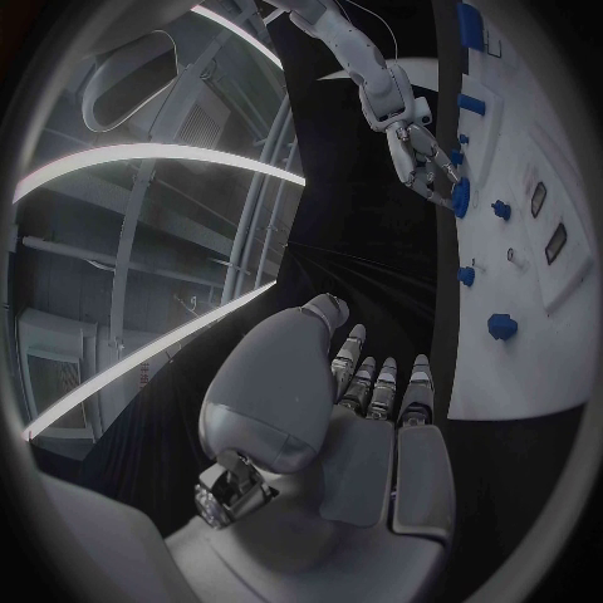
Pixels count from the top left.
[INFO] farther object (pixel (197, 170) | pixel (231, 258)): pixel (231, 258)
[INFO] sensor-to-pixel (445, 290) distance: 0.9 ft
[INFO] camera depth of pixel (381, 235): 4.0 ft
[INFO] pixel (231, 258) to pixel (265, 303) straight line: 4.1 ft
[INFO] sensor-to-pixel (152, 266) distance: 5.4 ft
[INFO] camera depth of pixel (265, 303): 5.3 ft
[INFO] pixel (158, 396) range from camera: 2.1 ft
